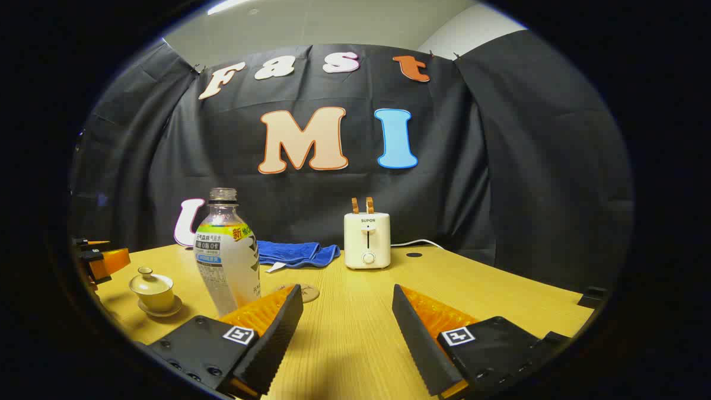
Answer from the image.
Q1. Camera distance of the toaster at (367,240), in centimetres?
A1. 51.9 cm.

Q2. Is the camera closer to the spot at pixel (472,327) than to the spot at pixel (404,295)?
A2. Yes.

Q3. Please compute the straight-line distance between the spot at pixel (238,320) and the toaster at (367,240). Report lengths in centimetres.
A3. 45.9 cm.

